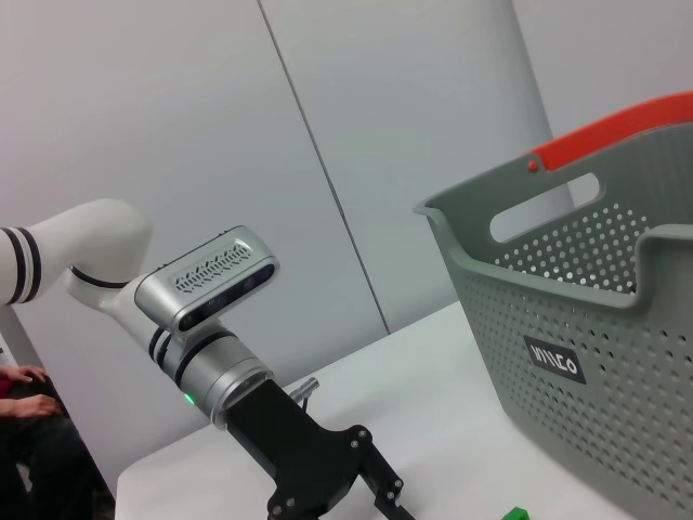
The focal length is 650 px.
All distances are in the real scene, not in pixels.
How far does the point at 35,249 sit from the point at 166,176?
30.0cm

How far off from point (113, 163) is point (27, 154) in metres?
0.09

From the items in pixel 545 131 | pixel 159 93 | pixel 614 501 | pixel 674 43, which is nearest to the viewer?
pixel 614 501

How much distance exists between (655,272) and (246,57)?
0.63 m

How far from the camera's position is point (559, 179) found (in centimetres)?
59.2

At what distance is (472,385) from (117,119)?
49.6 cm

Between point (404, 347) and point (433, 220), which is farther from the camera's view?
point (404, 347)

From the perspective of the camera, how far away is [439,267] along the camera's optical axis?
2.934 feet

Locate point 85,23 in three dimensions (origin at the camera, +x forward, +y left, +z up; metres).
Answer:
(0.737, 0.298, 0.266)

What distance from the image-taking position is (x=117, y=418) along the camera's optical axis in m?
0.80

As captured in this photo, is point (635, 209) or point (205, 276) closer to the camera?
point (205, 276)

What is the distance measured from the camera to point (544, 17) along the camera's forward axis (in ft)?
2.62

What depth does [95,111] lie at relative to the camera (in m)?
0.75

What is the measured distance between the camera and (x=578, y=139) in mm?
595

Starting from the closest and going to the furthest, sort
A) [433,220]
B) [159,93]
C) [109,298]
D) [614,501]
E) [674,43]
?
[614,501]
[433,220]
[109,298]
[674,43]
[159,93]

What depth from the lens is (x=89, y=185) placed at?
764mm

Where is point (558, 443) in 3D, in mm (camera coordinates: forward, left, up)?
(454, -141, -125)

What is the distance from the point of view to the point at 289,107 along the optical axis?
813mm

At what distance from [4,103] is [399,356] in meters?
0.53

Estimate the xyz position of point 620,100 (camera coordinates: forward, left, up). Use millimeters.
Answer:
(734, -297, 179)

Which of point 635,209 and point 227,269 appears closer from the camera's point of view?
point 227,269

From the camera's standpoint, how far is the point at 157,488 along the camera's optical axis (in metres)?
0.69

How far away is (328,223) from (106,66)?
0.32 m
